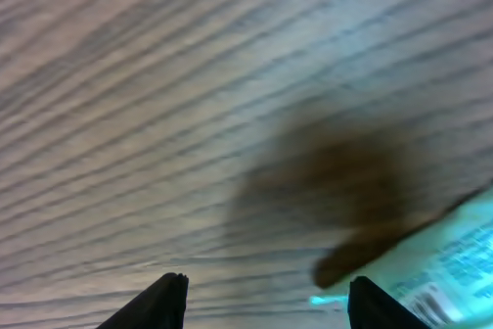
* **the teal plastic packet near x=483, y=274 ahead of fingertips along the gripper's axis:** 0.011 m
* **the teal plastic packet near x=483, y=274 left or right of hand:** right
